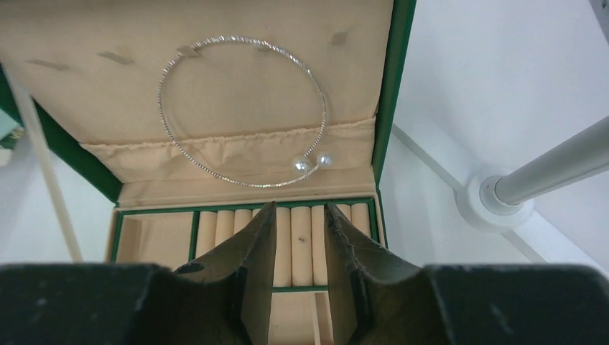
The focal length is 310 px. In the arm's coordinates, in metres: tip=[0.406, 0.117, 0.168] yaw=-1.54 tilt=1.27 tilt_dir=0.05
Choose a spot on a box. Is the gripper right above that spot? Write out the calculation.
Box: pixel (244, 111)
Spot straight below the gripper: (311, 243)
Gap right in the image ≈ -0.041 m
Gap up in the image ≈ 0.076 m
Image right, in the arm's axes = (cos(yaw), sin(yaw)) = (cos(-1.54), sin(-1.54)) = (0.031, -1.000)
Image up, in the arm's axes = (-sin(yaw), cos(yaw)) = (1.000, 0.031)
Move = gap right · image right + gap up · image up = -0.041 · (0.031, -1.000) + 0.076 · (1.000, 0.031) = (0.075, 0.043) m
Goal = tip + move = (0.406, 0.117) + (0.075, 0.043) = (0.481, 0.160) m
Distance to move = √(0.075² + 0.043²) = 0.086 m
Lined up (within 0.02 m)? 0.086 ≥ 0.02, so no
